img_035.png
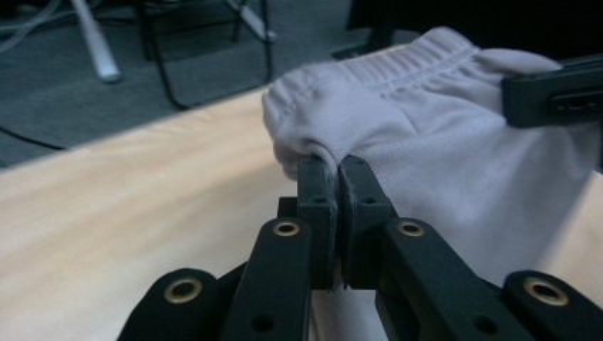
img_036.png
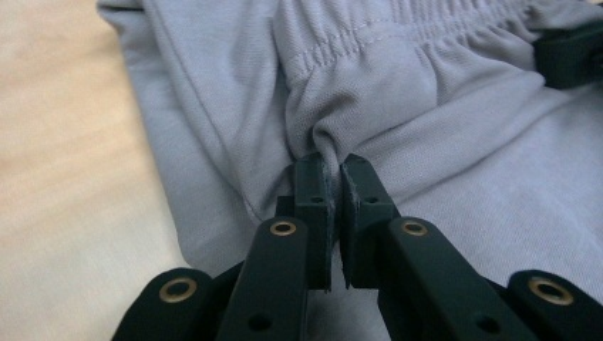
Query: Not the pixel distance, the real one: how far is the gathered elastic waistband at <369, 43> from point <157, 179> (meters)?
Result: distance from the gathered elastic waistband at <369, 43> to point <157, 179> is roughly 0.093 metres
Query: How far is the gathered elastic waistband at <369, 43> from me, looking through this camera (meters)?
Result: The camera sees the gathered elastic waistband at <369, 43> at a depth of 0.120 metres.
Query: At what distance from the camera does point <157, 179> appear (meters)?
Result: By my estimate, point <157, 179> is 0.101 metres from the camera.
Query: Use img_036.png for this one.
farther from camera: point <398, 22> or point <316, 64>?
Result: Of the two, point <398, 22> and point <316, 64>, the farther is point <398, 22>.
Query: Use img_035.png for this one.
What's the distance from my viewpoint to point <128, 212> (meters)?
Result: Point <128, 212> is at a depth of 0.271 metres.
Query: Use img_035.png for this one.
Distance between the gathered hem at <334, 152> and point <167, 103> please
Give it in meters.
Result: Straight-line distance, the gathered hem at <334, 152> to point <167, 103>: 1.295 metres.
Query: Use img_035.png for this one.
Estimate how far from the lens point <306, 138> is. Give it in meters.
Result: The range from the camera to point <306, 138> is 0.102 metres.
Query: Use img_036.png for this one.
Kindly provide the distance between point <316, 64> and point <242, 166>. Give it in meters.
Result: The distance from point <316, 64> to point <242, 166> is 0.049 metres.
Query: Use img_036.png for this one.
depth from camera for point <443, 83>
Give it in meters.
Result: By my estimate, point <443, 83> is 0.127 metres from the camera.
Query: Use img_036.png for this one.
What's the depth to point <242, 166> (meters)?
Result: Relative to the camera, point <242, 166> sits at a depth of 0.095 metres.
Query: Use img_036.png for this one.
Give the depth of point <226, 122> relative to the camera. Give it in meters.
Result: The camera depth at point <226, 122> is 0.101 metres.
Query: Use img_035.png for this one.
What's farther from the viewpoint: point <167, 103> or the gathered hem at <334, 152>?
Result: Given point <167, 103> and the gathered hem at <334, 152>, the farther one from the lens is point <167, 103>.
